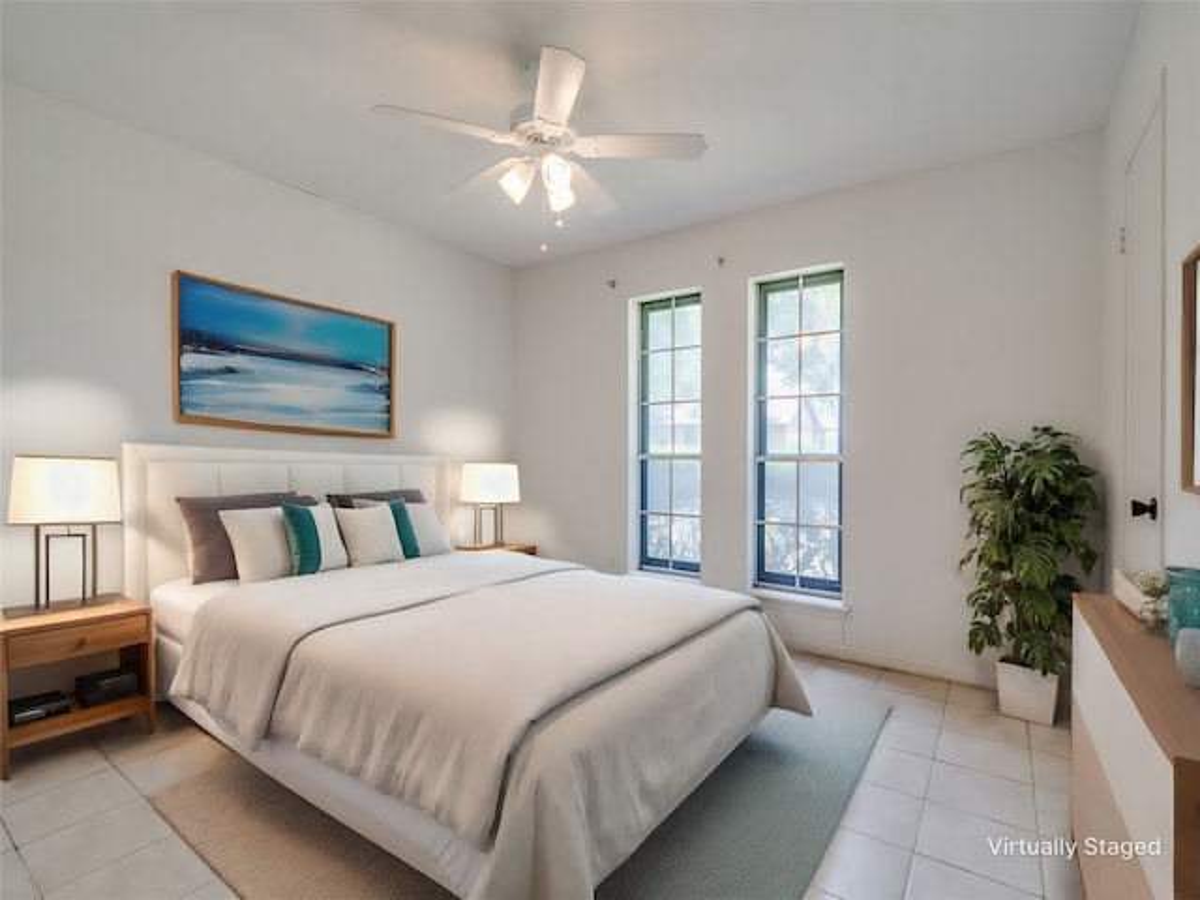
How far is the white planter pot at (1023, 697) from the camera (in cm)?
279.9
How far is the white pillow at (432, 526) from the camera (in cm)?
364.1
